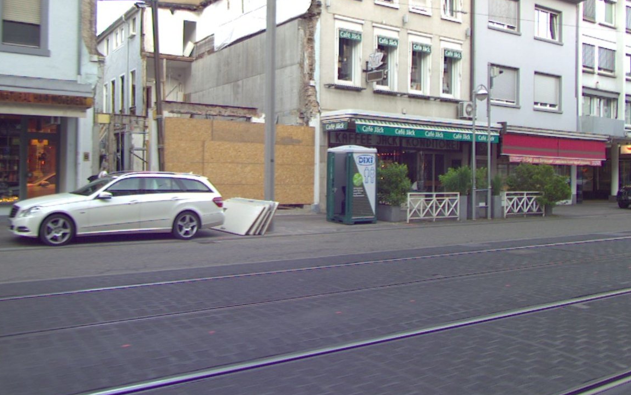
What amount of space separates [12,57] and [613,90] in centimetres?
3247

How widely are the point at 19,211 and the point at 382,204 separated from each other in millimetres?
11145

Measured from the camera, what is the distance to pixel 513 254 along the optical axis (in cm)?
967

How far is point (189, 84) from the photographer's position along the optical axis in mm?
27576

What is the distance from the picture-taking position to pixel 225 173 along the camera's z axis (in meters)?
17.7

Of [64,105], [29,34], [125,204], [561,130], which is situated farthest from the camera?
[561,130]

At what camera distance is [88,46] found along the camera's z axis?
586 inches

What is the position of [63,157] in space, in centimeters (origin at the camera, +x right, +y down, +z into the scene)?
(-714, -106, 1447)

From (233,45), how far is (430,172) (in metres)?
10.5

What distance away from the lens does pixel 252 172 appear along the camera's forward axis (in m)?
18.4

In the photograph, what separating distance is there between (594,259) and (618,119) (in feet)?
95.4

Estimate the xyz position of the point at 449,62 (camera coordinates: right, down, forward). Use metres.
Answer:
(5.88, -5.79, 24.65)

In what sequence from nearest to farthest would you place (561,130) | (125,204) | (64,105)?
1. (125,204)
2. (64,105)
3. (561,130)

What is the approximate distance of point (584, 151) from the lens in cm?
2837

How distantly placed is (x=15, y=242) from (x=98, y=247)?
188 centimetres

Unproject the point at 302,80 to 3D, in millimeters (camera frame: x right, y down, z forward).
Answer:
(-510, -4137, 19779)

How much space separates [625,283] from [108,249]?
321 inches

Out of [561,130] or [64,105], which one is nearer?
[64,105]

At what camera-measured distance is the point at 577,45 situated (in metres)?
30.9

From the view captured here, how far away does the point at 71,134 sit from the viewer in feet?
47.8

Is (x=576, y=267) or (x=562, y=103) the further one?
(x=562, y=103)

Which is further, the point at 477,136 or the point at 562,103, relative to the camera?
the point at 562,103

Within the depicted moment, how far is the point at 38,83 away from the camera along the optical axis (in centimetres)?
1239
